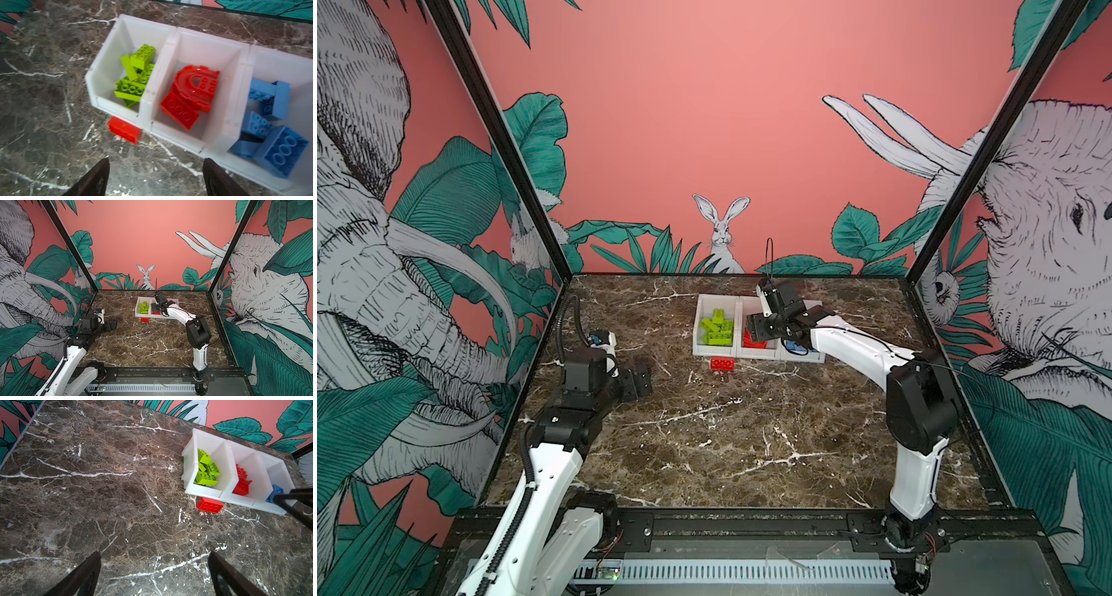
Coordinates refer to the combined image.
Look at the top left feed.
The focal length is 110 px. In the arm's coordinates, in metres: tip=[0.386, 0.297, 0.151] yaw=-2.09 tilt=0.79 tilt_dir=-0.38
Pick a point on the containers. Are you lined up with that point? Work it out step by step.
Containers: at (118, 111)
Spot straight below the gripper: (163, 150)
Gap right in the picture: about -0.083 m
Gap up in the picture: about 0.068 m
Picture right, in the arm's axes = (cos(yaw), sin(yaw)) = (cos(-2.09), sin(-2.09)) = (-0.496, -0.868)
Picture up, in the arm's axes = (-sin(yaw), cos(yaw)) = (0.868, -0.496)
Move = gap right * picture right + gap up * picture up = -0.083 * (-0.496, -0.868) + 0.068 * (0.868, -0.496) = (0.100, 0.038) m
Goal = tip + move = (0.386, 0.297) + (0.100, 0.038) = (0.486, 0.335) m
Distance to move = sqrt(0.100^2 + 0.038^2) = 0.107 m
Lined up (within 0.02 m)? 0.107 >= 0.02, so no
